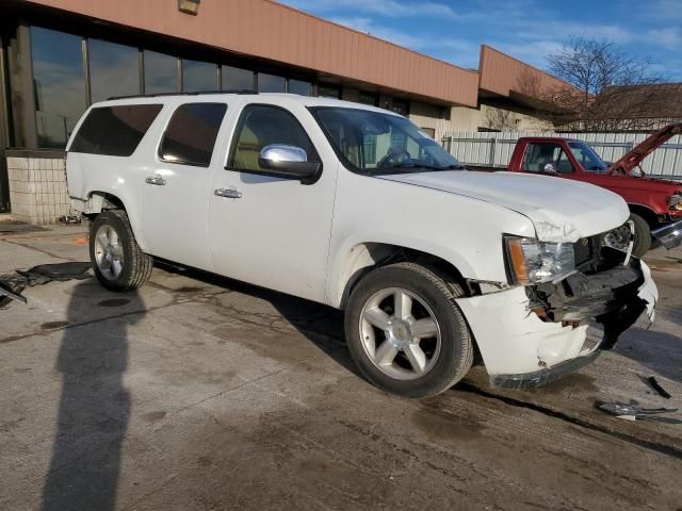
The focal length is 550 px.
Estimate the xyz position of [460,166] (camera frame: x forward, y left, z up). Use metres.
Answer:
(4.60, -1.00, 0.74)

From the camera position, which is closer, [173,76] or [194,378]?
[194,378]

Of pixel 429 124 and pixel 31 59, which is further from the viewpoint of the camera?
pixel 429 124

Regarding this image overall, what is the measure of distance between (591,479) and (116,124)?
5.21 metres

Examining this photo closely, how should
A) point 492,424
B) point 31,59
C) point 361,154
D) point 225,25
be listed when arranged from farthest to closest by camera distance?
1. point 225,25
2. point 31,59
3. point 361,154
4. point 492,424

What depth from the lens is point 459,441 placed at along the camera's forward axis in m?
3.04

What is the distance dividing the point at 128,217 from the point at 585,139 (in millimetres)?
17683

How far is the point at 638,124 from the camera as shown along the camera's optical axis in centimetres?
2325

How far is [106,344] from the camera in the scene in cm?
423

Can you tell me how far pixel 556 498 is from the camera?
2566 millimetres

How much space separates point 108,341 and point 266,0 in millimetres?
10031

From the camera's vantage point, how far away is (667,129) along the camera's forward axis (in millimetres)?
9367

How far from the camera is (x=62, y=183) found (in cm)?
1026

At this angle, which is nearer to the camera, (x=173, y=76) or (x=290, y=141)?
(x=290, y=141)

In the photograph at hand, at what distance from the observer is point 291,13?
12.8 metres

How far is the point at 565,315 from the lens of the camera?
123 inches

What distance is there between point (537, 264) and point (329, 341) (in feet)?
6.61

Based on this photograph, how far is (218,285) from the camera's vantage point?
604cm

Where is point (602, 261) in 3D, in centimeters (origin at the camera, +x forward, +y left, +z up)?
(379, -180, -4)

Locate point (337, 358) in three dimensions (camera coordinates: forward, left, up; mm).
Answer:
(4164, 28, -777)

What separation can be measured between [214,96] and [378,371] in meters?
2.80

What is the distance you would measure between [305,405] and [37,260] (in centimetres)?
518

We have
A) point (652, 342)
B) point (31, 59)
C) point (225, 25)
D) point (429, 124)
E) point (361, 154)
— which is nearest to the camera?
point (361, 154)
